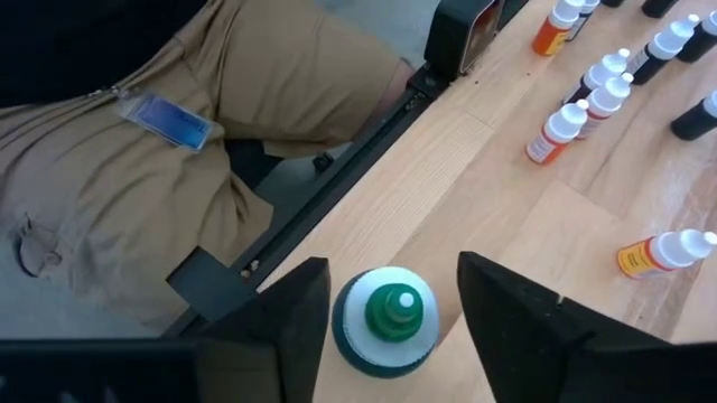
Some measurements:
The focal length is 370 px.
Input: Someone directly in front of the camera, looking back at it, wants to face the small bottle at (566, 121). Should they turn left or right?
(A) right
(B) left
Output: B
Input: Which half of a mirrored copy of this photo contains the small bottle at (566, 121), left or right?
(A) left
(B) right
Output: A
